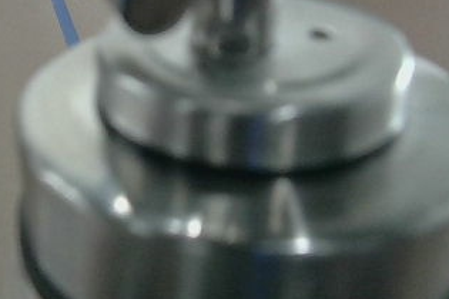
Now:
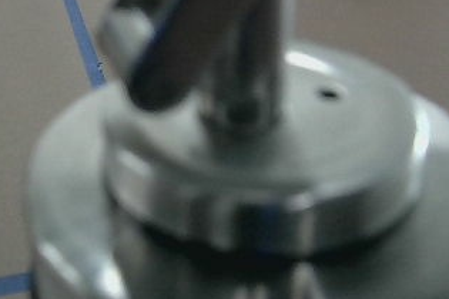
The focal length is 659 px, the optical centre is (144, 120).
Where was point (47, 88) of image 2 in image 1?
hidden
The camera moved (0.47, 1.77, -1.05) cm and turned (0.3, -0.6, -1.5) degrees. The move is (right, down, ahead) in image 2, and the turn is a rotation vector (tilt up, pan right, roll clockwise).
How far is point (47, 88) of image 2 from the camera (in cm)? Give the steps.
Match in image 1: hidden, so can't triangulate
Depth by eye ≈ 40.8 cm
